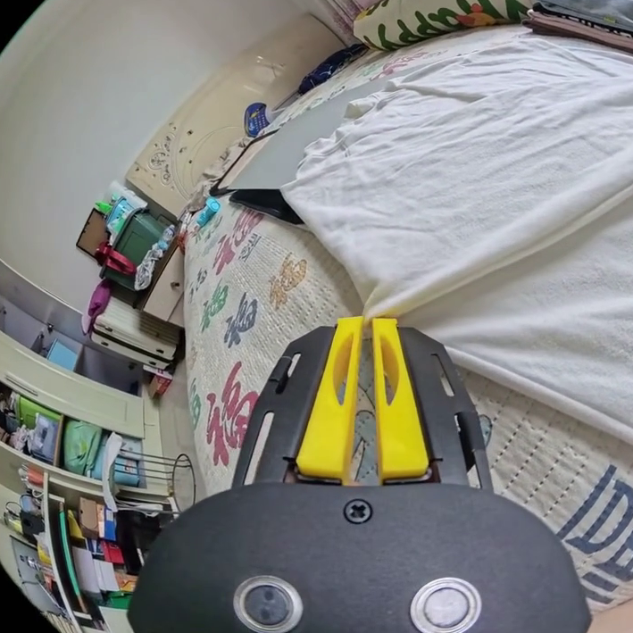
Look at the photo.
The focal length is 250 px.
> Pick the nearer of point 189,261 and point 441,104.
Point 441,104
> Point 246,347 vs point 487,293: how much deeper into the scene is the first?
29 cm
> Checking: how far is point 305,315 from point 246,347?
18 cm
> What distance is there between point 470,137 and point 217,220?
136 cm
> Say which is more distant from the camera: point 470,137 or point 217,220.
Point 217,220
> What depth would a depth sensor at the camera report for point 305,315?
40 cm
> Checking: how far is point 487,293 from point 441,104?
47 cm
